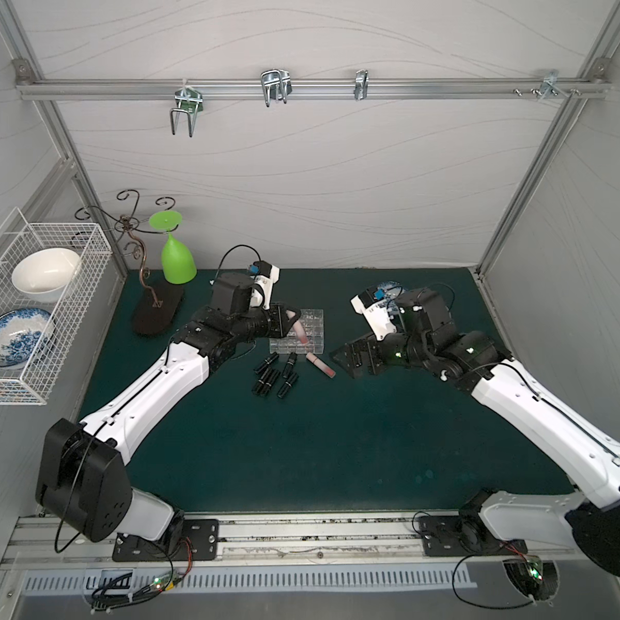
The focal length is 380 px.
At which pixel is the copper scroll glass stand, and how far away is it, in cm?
(156, 312), 111.4 cm
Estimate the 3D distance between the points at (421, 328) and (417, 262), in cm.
77.3
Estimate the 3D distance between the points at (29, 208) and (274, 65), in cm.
60.3
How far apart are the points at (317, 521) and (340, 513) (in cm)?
5.0
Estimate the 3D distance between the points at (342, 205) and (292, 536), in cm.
84.9
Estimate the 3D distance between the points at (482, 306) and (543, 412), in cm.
76.2
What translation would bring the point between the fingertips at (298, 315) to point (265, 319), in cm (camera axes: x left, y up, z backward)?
6.3, -0.3, 9.6
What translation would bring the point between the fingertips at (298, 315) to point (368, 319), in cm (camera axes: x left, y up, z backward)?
-12.2, -0.2, 12.9
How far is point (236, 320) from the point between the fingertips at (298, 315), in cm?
17.9
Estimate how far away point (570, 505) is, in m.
0.51
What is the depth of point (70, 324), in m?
0.67
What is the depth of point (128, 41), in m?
0.78
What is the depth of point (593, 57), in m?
0.80
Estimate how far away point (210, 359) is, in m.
0.57
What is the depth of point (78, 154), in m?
0.95
